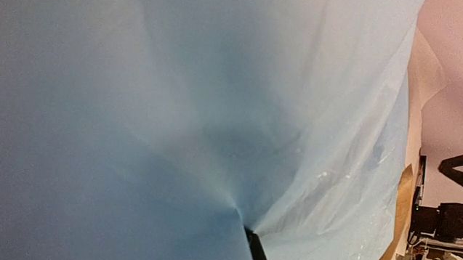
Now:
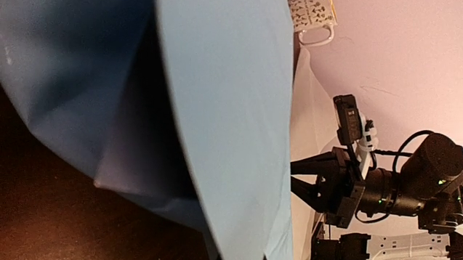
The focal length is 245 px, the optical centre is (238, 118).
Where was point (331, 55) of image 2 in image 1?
[430, 3]
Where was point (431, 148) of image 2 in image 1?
moved
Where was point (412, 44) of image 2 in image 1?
out of view
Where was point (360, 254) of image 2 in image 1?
[460, 227]
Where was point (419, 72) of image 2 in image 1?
out of view
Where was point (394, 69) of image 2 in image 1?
out of view
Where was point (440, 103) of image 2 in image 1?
out of view
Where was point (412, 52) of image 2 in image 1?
out of view
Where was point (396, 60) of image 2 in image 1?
out of view
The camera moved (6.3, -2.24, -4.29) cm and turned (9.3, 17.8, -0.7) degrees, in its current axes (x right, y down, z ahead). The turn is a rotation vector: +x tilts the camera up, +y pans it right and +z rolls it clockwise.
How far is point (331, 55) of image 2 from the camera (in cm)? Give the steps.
Match in image 1: (430, 3)
Lens distortion: too large to triangulate
Depth ~ 67.2 cm
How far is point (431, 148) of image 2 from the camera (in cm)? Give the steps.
Match in image 1: it moved, so can't triangulate
Depth ~ 20.3 cm
